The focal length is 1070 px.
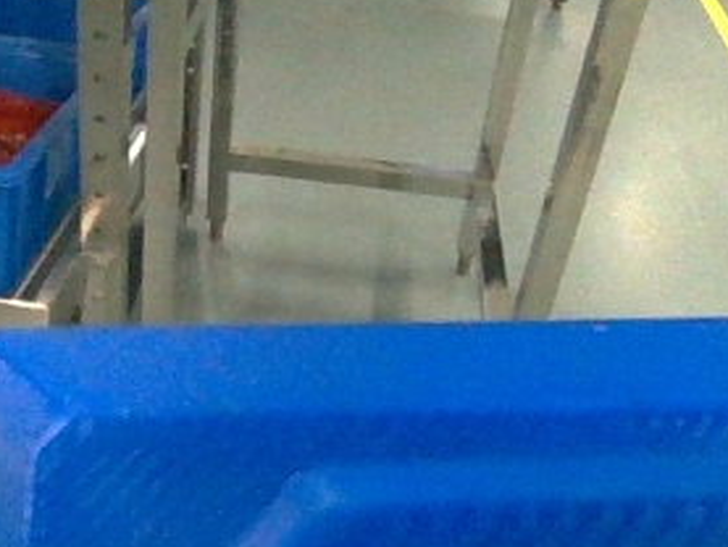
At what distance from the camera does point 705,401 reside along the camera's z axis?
0.095m

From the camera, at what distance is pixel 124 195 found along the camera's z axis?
1238mm

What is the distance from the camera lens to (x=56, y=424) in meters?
0.082

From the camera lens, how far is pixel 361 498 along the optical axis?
64 mm

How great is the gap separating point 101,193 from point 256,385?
1184mm

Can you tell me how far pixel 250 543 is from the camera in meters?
0.062

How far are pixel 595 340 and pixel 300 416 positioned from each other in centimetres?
3.1

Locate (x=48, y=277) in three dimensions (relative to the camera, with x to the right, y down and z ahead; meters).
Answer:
(-0.374, 0.005, 1.221)

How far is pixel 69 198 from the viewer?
1.349 meters

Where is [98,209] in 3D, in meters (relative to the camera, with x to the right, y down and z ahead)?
(-0.317, -0.077, 1.238)

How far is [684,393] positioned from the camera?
0.096 meters

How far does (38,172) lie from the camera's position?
1.199 metres

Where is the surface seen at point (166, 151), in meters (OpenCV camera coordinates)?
(-0.235, -0.145, 1.239)

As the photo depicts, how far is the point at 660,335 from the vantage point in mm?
103
